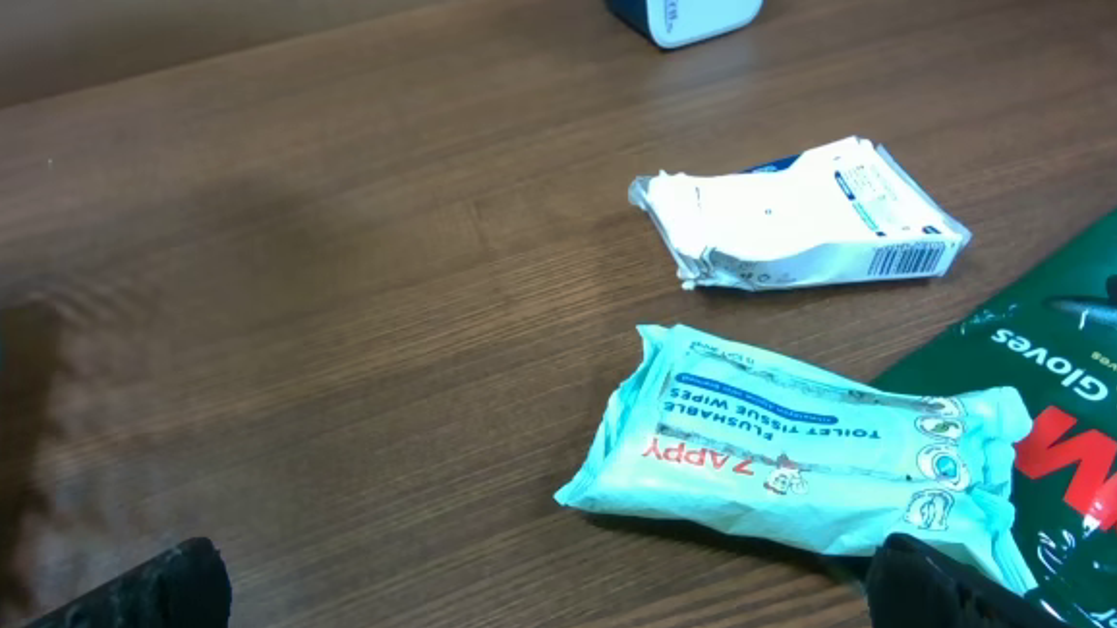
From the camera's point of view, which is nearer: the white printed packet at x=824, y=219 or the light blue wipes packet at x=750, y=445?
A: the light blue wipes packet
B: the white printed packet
A
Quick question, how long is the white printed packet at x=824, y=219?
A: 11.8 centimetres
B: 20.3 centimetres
A
